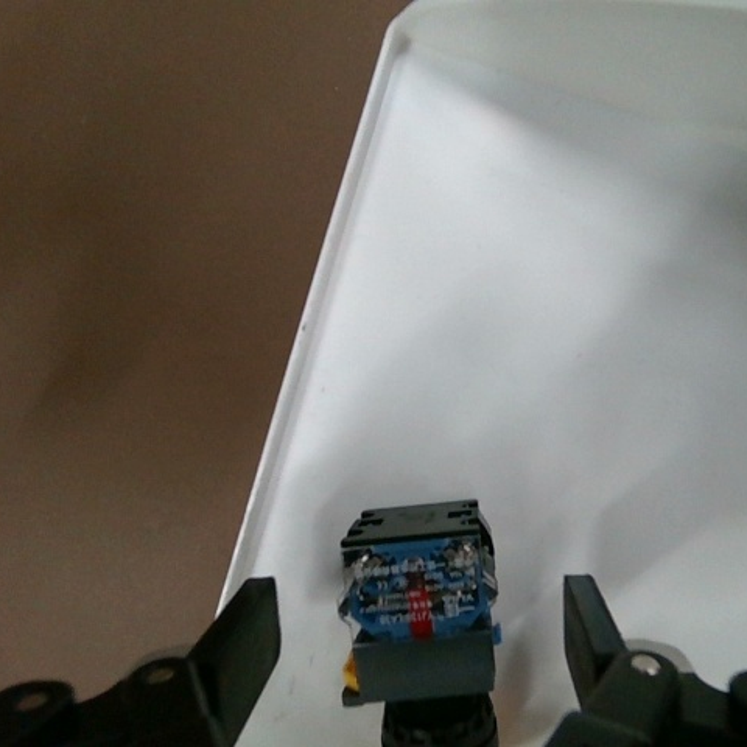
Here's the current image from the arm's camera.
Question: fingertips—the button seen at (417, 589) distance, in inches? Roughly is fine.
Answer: approx 1 in

